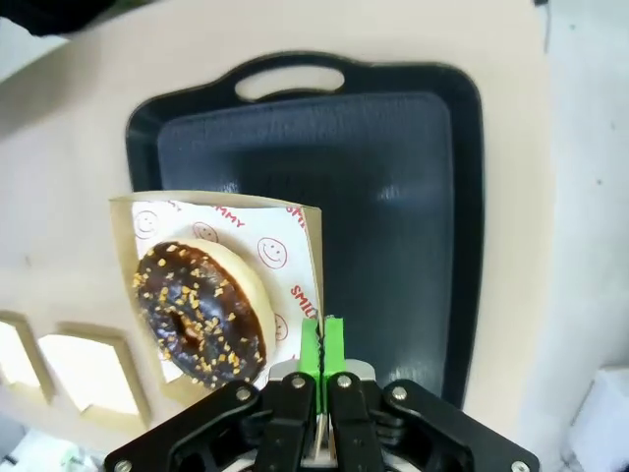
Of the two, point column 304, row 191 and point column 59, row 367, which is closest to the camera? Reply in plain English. Point column 304, row 191, it seems.
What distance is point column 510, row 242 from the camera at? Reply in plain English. Roughly 28 centimetres from the viewpoint.
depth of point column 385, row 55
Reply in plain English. I'd say 25 centimetres.
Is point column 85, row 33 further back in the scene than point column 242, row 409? Yes.
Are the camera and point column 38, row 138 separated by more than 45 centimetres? No.
